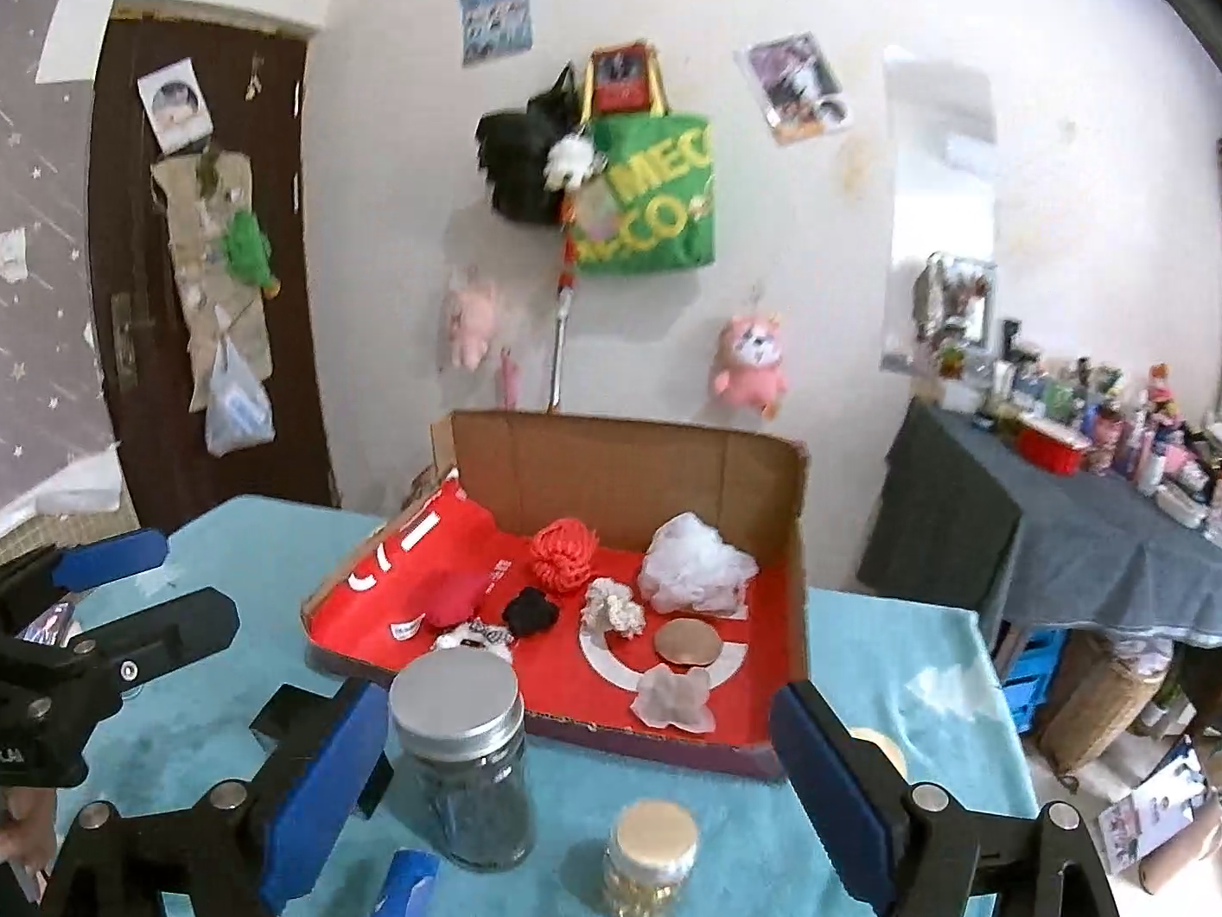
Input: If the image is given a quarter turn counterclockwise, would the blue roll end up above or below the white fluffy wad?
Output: Below
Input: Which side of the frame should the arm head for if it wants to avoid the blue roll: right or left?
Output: Right
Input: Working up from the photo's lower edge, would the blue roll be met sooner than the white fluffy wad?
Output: Yes
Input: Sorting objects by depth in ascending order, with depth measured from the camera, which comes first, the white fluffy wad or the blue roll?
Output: The blue roll
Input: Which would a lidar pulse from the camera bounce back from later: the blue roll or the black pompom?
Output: The black pompom
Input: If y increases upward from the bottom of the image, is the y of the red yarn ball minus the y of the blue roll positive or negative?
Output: Positive
